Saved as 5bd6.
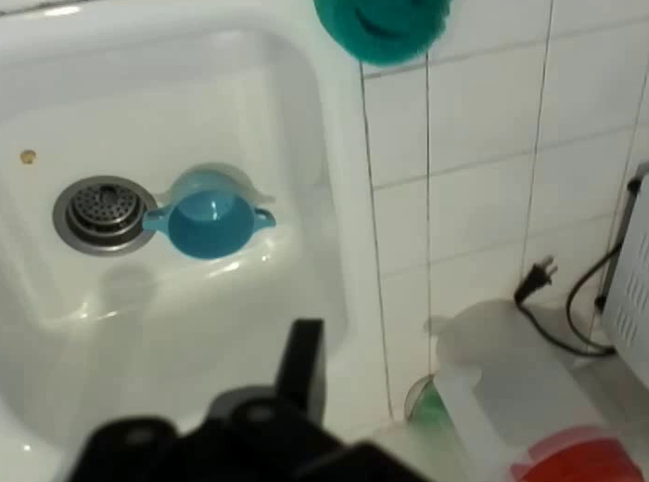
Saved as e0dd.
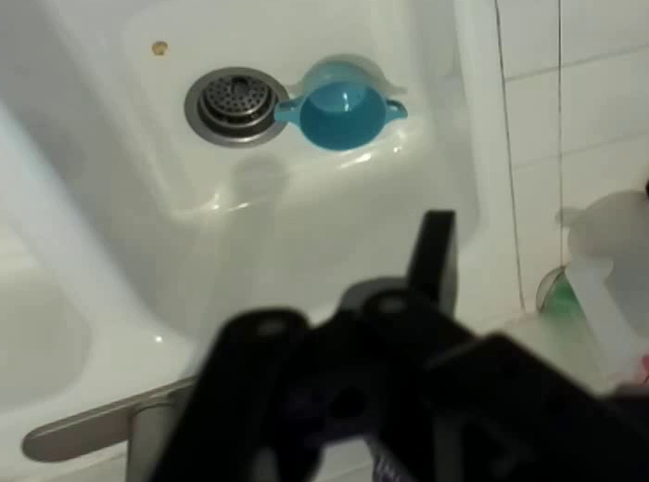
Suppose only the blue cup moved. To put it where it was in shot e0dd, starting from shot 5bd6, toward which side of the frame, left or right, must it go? right
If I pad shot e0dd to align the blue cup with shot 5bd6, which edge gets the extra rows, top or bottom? top
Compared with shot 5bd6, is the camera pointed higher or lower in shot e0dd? lower
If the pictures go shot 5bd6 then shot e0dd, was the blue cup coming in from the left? yes
